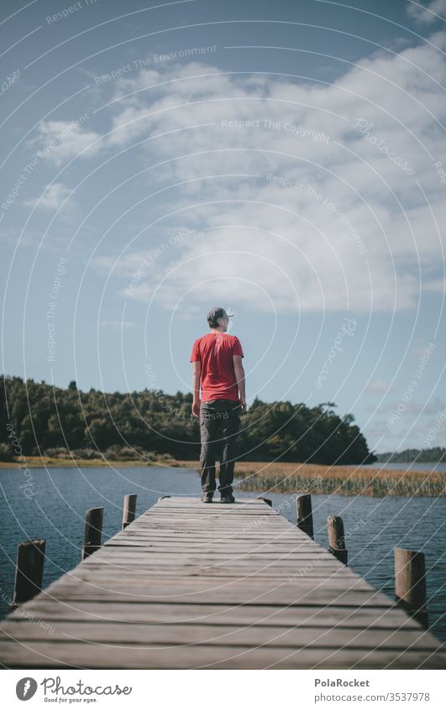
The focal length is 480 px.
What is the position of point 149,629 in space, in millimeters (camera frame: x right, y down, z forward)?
(-485, 1823, 3217)

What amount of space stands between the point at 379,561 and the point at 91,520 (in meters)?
14.0

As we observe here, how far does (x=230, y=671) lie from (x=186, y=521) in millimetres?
4639

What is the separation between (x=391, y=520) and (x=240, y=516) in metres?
24.8

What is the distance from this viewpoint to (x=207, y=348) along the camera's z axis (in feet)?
27.7

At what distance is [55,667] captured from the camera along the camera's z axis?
9.50 feet

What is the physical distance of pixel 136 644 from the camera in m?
3.00

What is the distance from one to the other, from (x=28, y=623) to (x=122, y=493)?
1715 inches

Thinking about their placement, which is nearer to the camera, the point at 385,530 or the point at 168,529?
the point at 168,529

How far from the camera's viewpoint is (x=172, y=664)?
2871 mm

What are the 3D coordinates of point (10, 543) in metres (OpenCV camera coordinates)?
(-8.96, 7.97, 20.44)

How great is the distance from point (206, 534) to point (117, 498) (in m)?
34.7

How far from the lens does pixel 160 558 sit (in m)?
5.13

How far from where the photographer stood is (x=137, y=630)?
10.5 feet

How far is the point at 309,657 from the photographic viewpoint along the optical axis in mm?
3002

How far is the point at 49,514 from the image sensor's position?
2952 cm

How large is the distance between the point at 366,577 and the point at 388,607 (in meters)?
14.8

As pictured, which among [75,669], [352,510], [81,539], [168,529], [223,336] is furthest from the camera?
[352,510]

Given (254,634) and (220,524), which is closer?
(254,634)

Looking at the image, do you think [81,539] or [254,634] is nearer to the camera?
[254,634]

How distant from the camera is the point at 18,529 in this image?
23719 millimetres

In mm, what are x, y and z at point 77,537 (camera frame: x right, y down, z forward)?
(-6773, 8534, 22594)

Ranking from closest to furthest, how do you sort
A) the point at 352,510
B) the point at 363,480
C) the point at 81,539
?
the point at 81,539 → the point at 352,510 → the point at 363,480
